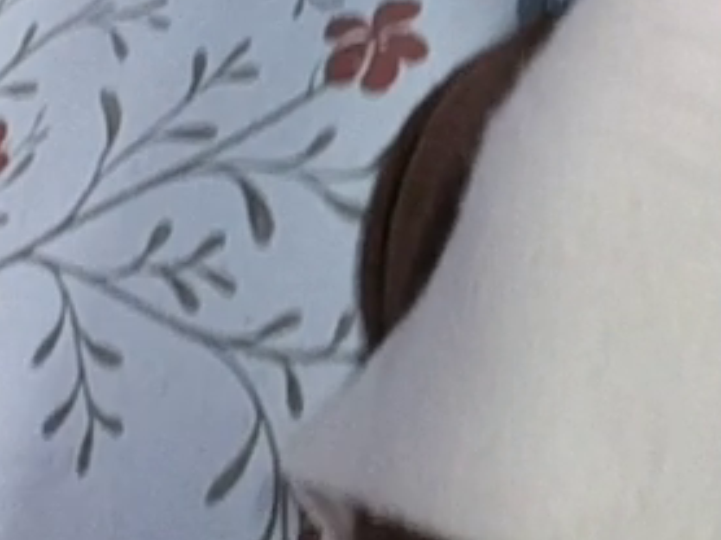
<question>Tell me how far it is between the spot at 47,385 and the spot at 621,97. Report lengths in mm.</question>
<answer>96 millimeters.</answer>
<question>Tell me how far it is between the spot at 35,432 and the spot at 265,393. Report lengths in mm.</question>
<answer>38 millimeters.</answer>
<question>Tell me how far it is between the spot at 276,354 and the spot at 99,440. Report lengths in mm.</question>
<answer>30 millimeters.</answer>
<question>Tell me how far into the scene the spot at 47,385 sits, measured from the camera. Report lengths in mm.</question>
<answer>132 millimeters.</answer>
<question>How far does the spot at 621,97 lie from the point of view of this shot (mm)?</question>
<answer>82 millimeters.</answer>
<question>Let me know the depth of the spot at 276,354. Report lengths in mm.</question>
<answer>125 millimeters.</answer>
